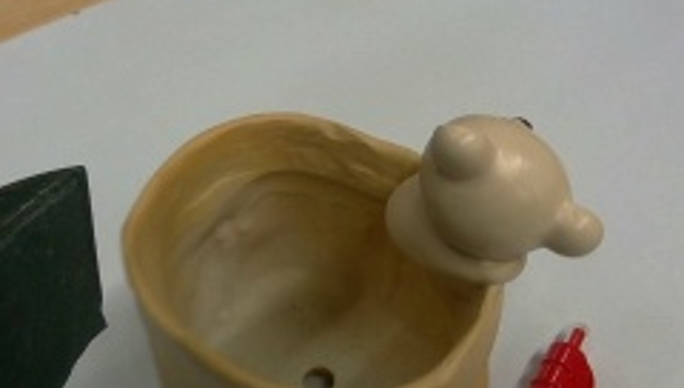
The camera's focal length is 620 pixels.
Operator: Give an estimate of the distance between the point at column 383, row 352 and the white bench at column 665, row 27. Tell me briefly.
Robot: Straight line: 25.0cm.
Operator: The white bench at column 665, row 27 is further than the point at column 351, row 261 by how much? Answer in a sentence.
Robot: The white bench at column 665, row 27 is farther by 14.9cm.
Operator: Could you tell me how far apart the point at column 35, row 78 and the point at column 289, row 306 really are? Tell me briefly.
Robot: Best guess: 17.2cm.
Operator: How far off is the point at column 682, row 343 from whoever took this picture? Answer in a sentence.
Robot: It's roughly 20.0cm from the lens.
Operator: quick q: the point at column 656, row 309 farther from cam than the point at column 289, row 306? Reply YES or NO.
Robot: YES
